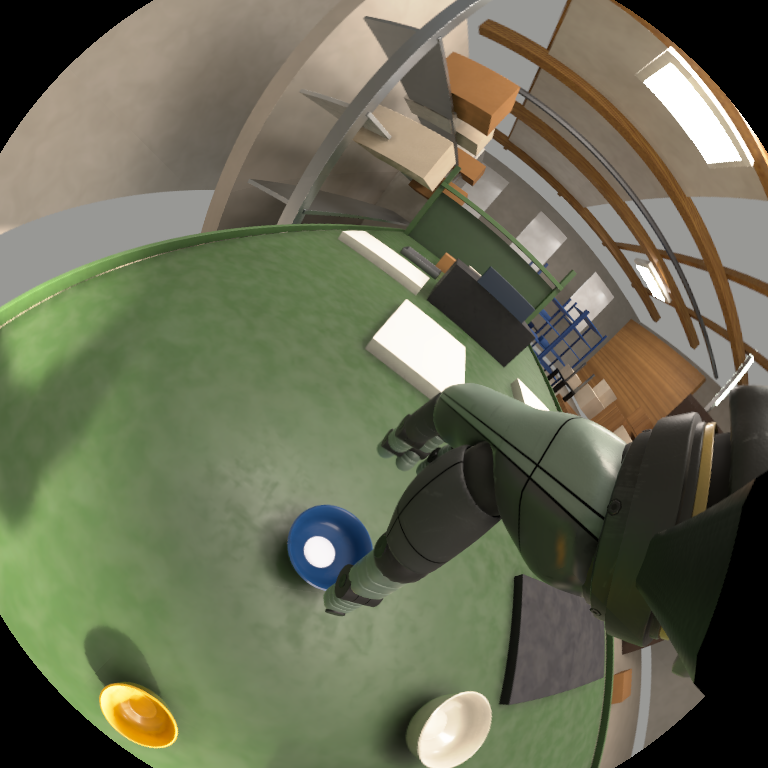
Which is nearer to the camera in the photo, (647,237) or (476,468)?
(476,468)

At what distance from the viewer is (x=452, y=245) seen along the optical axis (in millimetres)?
2655

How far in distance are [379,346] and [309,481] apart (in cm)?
38.9

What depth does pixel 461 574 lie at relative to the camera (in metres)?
0.388

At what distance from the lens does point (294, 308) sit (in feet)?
2.017

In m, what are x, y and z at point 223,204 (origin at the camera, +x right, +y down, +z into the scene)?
(-1.069, -1.195, 1.295)

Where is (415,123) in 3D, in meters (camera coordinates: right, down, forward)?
(0.170, -1.406, 0.967)

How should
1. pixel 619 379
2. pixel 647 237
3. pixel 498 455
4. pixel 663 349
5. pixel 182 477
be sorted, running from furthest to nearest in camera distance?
pixel 619 379 → pixel 663 349 → pixel 647 237 → pixel 182 477 → pixel 498 455

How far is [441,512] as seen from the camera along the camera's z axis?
0.084 m

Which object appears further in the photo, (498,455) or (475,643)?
(475,643)

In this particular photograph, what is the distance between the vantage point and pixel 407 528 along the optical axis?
0.092 meters

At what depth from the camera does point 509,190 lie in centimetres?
757.5

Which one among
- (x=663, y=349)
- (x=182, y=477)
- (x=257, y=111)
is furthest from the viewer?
(x=663, y=349)

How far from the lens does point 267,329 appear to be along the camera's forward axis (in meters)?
0.515

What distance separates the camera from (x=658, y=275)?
361.9 cm

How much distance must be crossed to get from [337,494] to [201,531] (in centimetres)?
20.5

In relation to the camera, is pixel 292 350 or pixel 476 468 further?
pixel 292 350

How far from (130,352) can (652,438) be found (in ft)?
1.738

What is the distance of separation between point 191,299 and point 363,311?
1.647ft

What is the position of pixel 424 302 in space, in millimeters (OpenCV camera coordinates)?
(194, -390, 1243)

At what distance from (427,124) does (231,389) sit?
2.950 meters

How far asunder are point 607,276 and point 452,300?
38.681ft

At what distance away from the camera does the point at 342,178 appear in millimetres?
2243
